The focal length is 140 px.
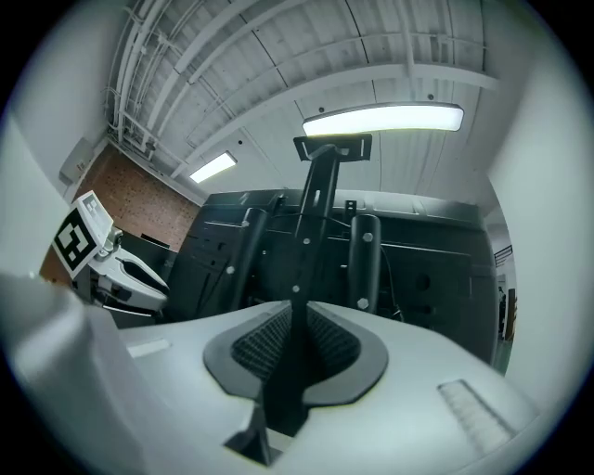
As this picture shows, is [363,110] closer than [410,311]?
No

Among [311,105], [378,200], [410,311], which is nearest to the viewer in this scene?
[410,311]

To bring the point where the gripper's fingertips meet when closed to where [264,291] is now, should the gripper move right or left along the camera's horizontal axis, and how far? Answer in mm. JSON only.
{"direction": "left", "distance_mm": 62}

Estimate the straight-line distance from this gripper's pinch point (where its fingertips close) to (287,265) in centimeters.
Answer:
15.3

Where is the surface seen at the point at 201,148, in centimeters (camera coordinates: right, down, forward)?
(-141.6, -124.8, 158.9)

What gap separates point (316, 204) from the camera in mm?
288

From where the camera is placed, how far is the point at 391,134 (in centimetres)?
107.3

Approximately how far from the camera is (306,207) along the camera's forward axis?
29.3cm

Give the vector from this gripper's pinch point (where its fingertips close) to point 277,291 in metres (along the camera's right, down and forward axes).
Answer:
(-0.033, 0.051, 0.136)

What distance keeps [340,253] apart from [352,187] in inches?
79.04

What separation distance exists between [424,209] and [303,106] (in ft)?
4.601

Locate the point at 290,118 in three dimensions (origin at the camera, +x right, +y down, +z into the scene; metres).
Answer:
(-0.092, -1.206, 1.195)

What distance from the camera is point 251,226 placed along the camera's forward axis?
10.26 inches

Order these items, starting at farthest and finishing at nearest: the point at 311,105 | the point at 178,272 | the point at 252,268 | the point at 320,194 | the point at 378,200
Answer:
the point at 311,105 > the point at 178,272 > the point at 378,200 > the point at 320,194 > the point at 252,268

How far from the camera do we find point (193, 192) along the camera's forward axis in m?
2.804

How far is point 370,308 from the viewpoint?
0.157m

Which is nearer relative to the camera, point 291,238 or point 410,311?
point 410,311

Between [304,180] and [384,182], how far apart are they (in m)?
1.161

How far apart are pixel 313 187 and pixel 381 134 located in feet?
4.759

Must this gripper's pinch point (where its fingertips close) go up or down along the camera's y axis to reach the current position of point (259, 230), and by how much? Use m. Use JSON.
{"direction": "up", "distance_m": 0.062}

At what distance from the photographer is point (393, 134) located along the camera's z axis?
41.79 inches

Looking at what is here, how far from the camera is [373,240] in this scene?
187 millimetres

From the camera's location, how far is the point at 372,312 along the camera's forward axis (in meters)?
0.156

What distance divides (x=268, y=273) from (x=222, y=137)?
1925 millimetres

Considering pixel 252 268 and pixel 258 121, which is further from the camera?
pixel 258 121

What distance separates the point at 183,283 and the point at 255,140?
1.778 metres

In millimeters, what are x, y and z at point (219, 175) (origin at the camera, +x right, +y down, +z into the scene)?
(-1514, -1118, 2310)
